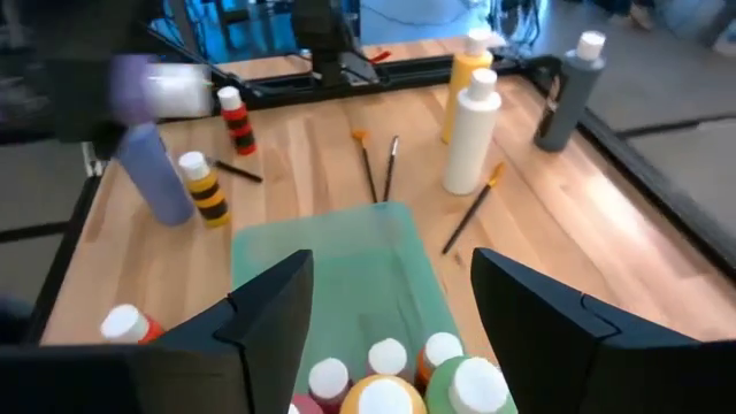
With a gradient filter shading the upper part of the frame, which of the purple bottle at (142, 155) or the white cap at (123, 328) receives heavier shading?

the purple bottle

Would shoving the purple bottle at (142, 155) leftward bring it closer to the middle of the picture?

no

In a selfie-style mirrored version of this photo, is the white cap at (123, 328) on the left side?

no

Which side of the purple bottle at (142, 155) do I nudge, right or left, so it ends up farther from the middle of the image?

right

